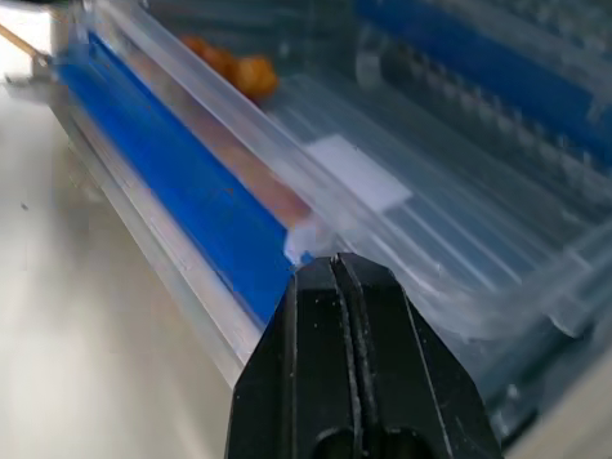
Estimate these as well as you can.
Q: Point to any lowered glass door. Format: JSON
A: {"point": null}
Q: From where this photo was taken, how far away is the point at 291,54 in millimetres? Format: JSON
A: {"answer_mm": 316}
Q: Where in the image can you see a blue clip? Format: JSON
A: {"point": [182, 192]}
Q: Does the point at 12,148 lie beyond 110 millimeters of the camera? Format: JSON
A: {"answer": true}
